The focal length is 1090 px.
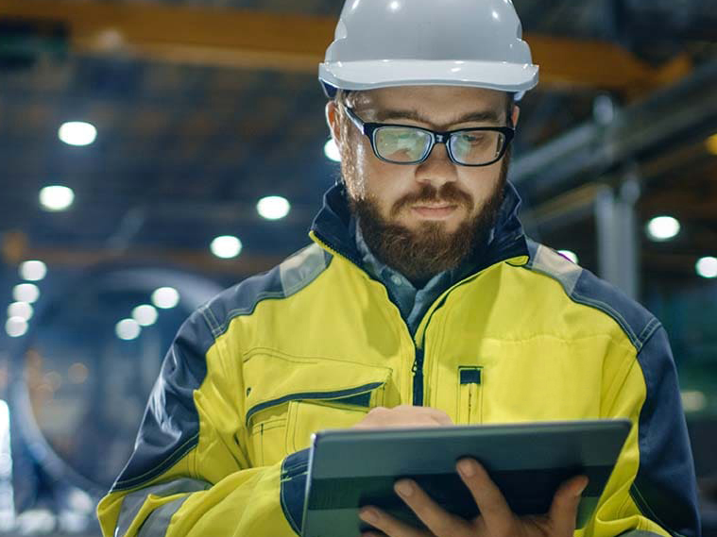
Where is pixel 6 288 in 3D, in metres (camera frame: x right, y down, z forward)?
(-5.30, 0.30, 16.79)

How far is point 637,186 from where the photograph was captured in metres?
7.48

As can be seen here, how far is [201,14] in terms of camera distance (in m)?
7.05

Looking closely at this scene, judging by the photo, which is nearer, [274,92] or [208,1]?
[208,1]

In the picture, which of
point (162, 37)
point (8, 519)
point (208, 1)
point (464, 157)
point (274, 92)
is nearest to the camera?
point (464, 157)

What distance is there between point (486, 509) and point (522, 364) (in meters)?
0.29

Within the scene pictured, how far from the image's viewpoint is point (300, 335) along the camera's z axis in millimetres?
1419

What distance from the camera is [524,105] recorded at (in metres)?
11.4

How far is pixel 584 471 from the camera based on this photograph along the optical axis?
1.12 metres

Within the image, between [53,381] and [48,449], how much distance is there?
0.73 m

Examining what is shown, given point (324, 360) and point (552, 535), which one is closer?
point (552, 535)

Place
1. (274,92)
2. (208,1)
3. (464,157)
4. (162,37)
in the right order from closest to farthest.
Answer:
1. (464,157)
2. (162,37)
3. (208,1)
4. (274,92)

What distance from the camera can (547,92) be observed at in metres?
9.90

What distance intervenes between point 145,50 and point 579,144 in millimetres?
3169

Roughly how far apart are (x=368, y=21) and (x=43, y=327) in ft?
36.1

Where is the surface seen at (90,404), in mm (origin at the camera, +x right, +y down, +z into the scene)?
(-2830, 1438, 11734)

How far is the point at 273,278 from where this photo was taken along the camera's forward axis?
149 cm

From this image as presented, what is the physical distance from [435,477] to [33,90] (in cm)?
1034

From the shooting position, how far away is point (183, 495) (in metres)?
1.33

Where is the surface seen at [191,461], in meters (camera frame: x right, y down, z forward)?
(-0.21, 0.24, 1.36)

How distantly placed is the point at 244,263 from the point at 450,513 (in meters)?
15.6

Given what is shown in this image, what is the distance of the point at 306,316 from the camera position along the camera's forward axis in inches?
56.6

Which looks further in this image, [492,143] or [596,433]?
[492,143]
